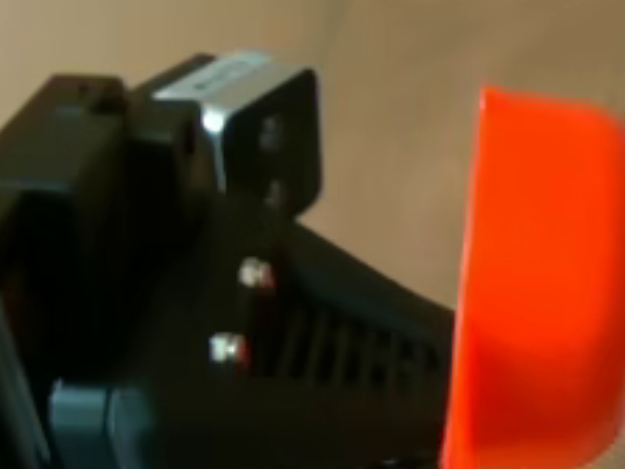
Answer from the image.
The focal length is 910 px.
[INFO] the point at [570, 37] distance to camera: 56 cm
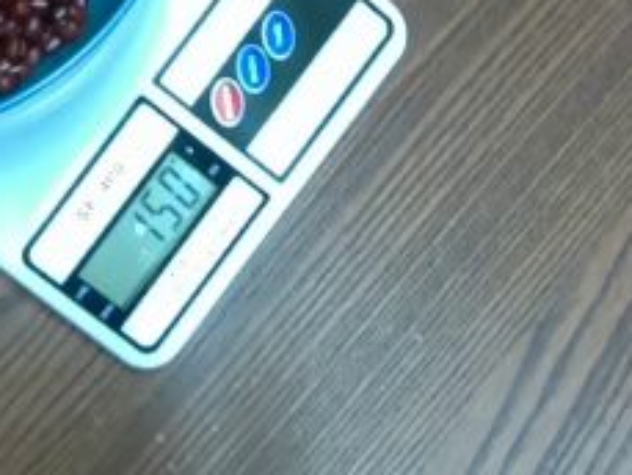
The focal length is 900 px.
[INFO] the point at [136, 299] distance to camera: 29 cm
